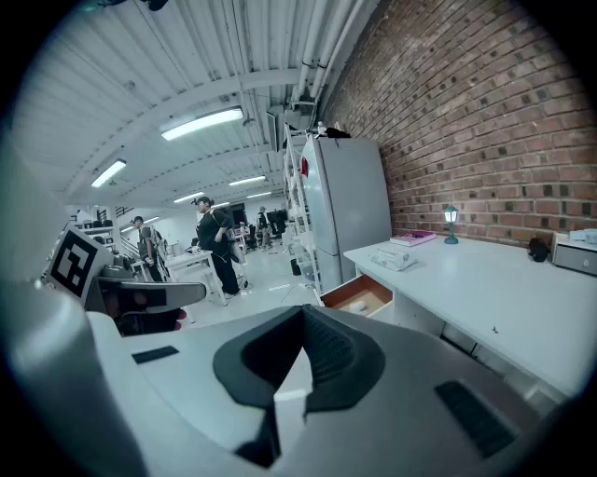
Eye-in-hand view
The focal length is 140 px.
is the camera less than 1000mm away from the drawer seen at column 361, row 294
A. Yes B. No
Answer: A
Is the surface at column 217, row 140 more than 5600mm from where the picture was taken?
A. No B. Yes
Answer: A
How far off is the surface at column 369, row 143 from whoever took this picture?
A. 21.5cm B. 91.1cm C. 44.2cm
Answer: B
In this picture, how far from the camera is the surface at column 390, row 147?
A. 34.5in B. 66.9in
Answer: A
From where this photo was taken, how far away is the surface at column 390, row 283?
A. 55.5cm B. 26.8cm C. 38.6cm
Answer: C
